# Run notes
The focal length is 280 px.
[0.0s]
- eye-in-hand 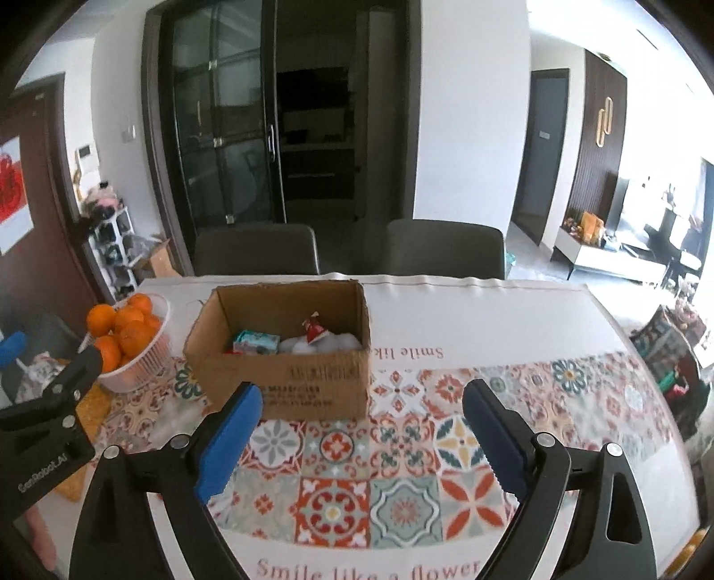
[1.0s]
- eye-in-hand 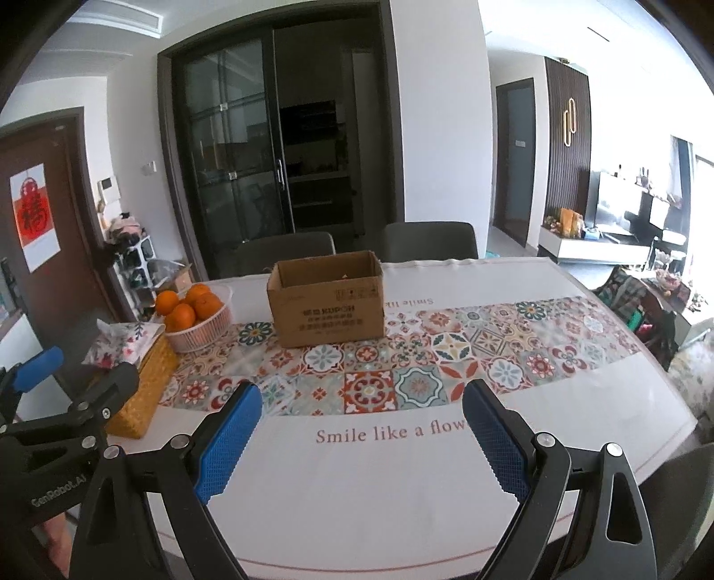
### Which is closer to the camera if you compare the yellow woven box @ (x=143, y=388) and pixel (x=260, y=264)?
yellow woven box @ (x=143, y=388)

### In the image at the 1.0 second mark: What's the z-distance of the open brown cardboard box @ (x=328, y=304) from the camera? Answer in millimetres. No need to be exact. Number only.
539

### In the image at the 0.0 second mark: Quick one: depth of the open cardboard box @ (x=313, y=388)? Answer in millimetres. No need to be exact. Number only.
322

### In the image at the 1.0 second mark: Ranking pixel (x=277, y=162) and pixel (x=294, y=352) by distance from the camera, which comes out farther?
pixel (x=277, y=162)

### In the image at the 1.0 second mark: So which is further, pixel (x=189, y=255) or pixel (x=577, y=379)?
pixel (x=189, y=255)

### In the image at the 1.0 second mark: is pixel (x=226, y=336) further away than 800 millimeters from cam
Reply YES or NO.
NO

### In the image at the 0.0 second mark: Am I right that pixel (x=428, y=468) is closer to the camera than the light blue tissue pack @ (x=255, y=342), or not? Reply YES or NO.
YES

